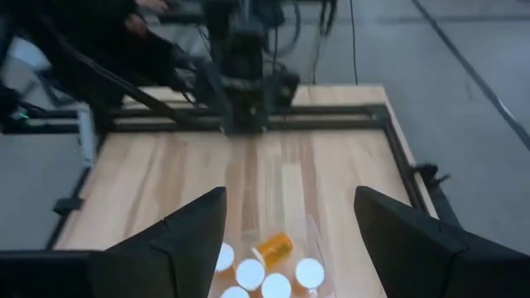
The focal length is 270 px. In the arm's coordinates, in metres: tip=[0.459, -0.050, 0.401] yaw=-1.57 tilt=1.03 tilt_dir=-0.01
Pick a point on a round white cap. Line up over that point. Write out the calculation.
Round white cap: pixel (310, 269)
Where the gripper would land: below the picture
Offset right in the picture: about 0.064 m
Offset up in the picture: about 0.059 m
Picture right, in the arm's axes = (cos(yaw), sin(yaw)) = (cos(-1.57), sin(-1.57)) = (0.001, -1.000)
Picture up, in the arm's axes = (-sin(yaw), cos(yaw)) = (1.000, 0.001)
Move = offset right * picture right + offset up * picture up = 0.064 * (0.001, -1.000) + 0.059 * (1.000, 0.001) = (0.059, -0.064) m
Target = tip + move = (0.459, -0.050) + (0.059, -0.064) = (0.518, -0.114) m
Distance to move = sqrt(0.059^2 + (-0.064)^2) = 0.087 m
Lined up already (within 0.02 m)? 0.087 >= 0.02, so no
